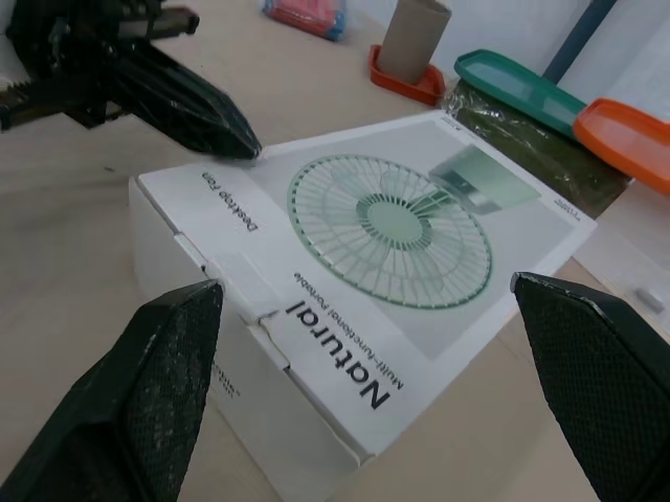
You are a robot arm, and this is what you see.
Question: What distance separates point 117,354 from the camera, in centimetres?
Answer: 6.3

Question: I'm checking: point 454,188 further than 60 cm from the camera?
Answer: No

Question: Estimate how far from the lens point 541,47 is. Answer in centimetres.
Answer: 69.2

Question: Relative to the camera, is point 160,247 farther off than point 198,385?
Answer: Yes

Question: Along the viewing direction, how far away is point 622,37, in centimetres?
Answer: 61.8

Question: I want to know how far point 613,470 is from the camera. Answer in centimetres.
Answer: 6.7

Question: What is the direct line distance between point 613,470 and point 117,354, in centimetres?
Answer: 8.4

